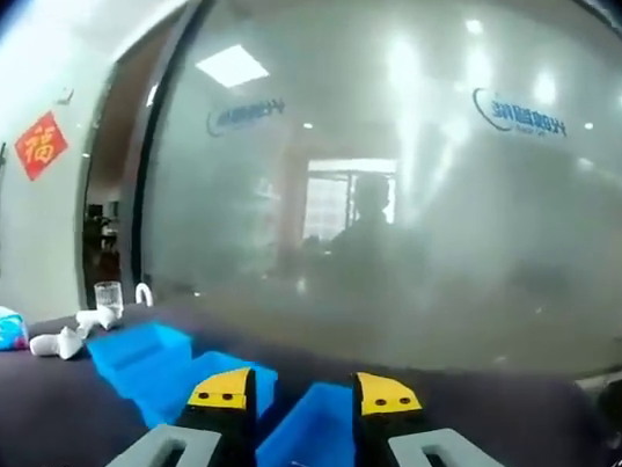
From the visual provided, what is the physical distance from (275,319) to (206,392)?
1.503ft

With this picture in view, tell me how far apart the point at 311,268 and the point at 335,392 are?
25.9 centimetres

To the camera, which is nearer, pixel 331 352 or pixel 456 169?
pixel 456 169

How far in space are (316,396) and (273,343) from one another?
0.254 m

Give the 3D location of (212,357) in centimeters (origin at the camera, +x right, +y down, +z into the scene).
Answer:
(-14.8, 18.1, 31.0)

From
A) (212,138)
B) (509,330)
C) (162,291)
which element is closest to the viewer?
(509,330)

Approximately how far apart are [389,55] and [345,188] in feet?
1.091

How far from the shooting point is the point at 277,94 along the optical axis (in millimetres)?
512

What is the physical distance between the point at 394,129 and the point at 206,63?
0.651 m

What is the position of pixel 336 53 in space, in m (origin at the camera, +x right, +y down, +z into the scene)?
(0.058, -0.422, 0.459)

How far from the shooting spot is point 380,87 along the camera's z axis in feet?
1.399

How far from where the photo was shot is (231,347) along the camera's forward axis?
1.453ft

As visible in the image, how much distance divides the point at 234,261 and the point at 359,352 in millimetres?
342

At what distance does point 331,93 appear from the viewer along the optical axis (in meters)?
0.464

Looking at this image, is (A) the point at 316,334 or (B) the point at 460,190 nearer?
(B) the point at 460,190

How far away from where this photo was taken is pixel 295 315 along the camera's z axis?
1.607ft

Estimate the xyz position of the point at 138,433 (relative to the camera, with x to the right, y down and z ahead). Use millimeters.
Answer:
(-206, 227, 158)

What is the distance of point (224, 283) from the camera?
1.843 ft

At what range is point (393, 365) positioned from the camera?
40.6 centimetres

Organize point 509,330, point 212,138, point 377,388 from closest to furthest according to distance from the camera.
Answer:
point 377,388
point 509,330
point 212,138

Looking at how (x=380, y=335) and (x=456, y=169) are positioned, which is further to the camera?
(x=380, y=335)

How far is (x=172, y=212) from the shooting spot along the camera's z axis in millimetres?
637

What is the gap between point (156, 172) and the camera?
675 mm
